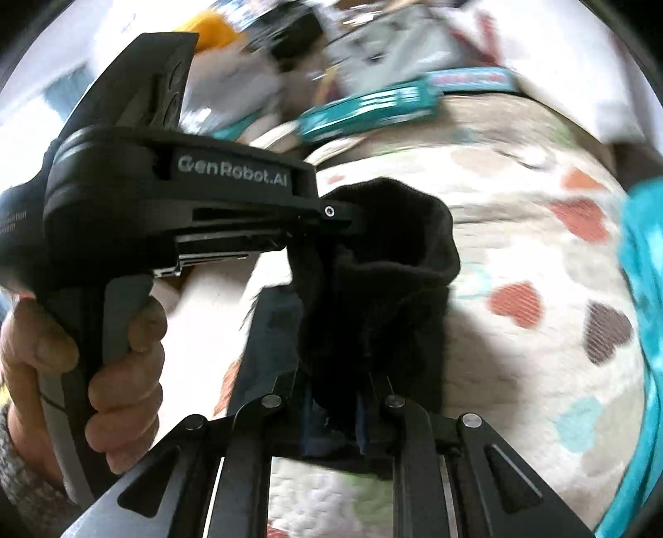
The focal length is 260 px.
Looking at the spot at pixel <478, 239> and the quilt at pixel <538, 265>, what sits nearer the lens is the quilt at pixel <538, 265>.
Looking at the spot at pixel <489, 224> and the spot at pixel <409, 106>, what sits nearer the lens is the spot at pixel <489, 224>.
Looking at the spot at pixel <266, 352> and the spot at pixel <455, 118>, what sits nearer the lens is the spot at pixel <266, 352>.
